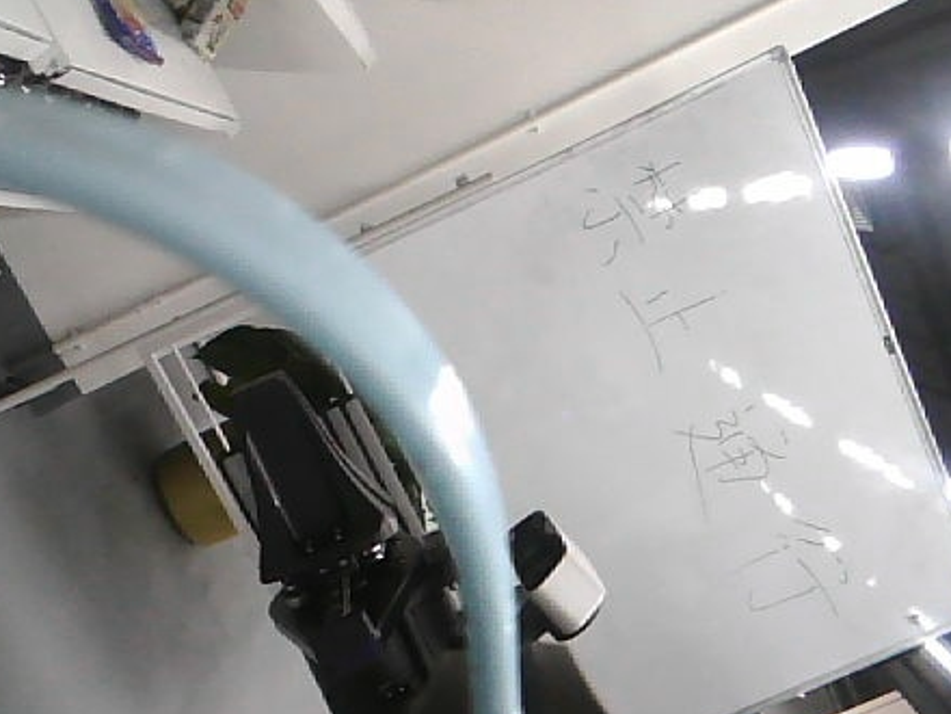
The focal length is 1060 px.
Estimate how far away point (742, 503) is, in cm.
203.3
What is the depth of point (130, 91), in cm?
133.9
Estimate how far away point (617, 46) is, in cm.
214.9
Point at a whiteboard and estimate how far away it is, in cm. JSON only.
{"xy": [653, 312], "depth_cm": 195.6}
